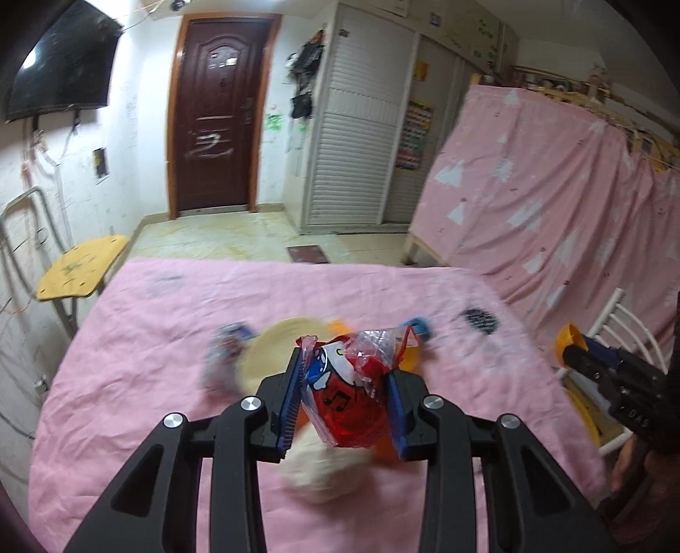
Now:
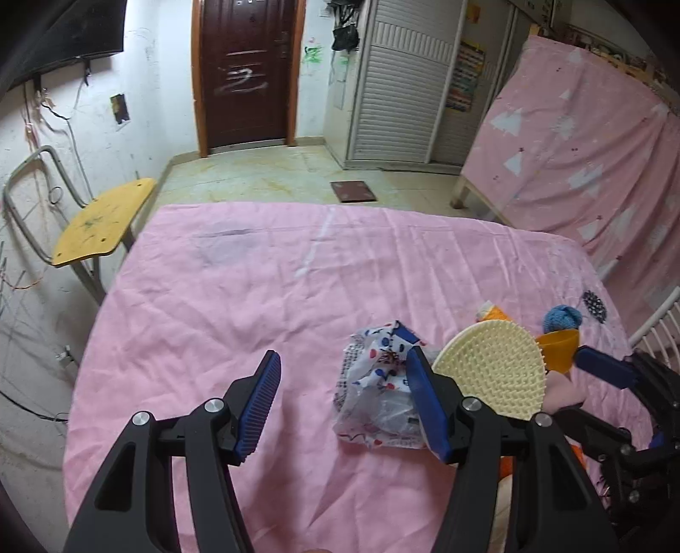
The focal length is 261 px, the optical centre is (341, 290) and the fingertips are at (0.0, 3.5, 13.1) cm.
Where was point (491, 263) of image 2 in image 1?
[354, 293]
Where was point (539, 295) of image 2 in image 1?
[399, 314]
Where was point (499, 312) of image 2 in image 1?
[339, 323]
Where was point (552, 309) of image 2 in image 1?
[402, 321]
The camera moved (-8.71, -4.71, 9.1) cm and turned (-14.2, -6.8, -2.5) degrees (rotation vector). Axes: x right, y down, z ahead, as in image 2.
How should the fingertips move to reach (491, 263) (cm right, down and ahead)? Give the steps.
In image 1: (354, 293)
Lens distortion: too large to triangulate
Depth by eye: about 21.6 cm
Right of the camera: about 14.0 cm
Down from the camera: about -2.5 cm
From the fingertips = (right, down, depth) - fingertips = (14.0, -2.5, 21.6) - (0.0, 3.5, 13.1) = (14.0, -6.0, 8.5) cm
Would the fingertips close on that exact spot? no
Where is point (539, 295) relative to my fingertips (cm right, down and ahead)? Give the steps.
In image 1: (399, 314)
Lens distortion: too large to triangulate
Depth by eye: about 20.1 cm
Right of the camera: about 19.3 cm
Down from the camera: about 0.5 cm
From the fingertips = (right, down, depth) - fingertips = (19.3, 0.5, 20.1) - (0.0, 3.5, 13.1) = (19.3, -3.0, 7.0) cm
Would the fingertips close on that exact spot? no
